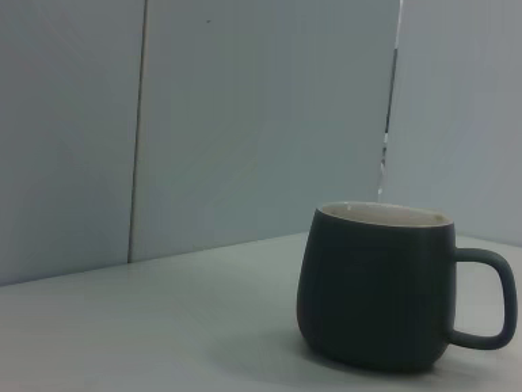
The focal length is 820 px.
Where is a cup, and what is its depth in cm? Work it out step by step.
Location: (377, 286)
Edge pixels: (301, 275), (516, 306)
Apparent size = √((516 - 301)² + (306 - 275)²) = 217 px
Real size ≈ 12.5 cm
Distance = focal length × real size / apparent size = 820 × 12.5 / 217 = 47.2 cm
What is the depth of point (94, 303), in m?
0.577
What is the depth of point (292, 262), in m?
0.734
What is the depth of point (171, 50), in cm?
67.4
